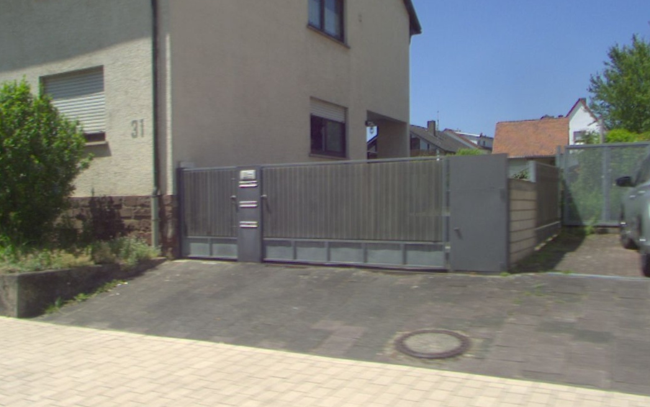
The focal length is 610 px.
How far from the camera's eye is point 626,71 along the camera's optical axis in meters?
27.6

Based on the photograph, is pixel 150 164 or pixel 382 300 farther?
pixel 150 164

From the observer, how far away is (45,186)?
9108 mm

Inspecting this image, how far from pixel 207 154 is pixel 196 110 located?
2.57 ft

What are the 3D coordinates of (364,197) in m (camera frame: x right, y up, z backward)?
(0.53, 0.08, -8.51)

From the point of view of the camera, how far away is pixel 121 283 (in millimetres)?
8738

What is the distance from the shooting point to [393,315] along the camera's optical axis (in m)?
6.59

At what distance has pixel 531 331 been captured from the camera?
232 inches

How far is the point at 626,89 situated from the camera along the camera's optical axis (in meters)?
26.8

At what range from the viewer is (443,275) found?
7.97m

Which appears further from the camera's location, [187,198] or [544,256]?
[187,198]

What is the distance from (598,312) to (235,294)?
13.5 feet

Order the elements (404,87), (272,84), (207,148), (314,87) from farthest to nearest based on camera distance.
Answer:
(404,87) > (314,87) > (272,84) > (207,148)

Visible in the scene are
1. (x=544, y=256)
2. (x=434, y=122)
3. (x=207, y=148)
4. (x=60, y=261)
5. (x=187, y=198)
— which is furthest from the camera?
(x=434, y=122)

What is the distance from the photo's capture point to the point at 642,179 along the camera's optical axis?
9382mm

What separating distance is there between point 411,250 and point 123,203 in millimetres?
5145

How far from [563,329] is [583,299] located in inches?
39.4

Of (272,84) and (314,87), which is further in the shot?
(314,87)

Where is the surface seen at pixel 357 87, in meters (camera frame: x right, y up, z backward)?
(0.83, 3.01, -16.86)

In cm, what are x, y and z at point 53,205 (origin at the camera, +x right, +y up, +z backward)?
(-420, -2, -902)

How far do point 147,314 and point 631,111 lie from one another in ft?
83.2

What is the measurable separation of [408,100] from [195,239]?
12.5m

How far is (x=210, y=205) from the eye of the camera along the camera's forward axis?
9.71 m
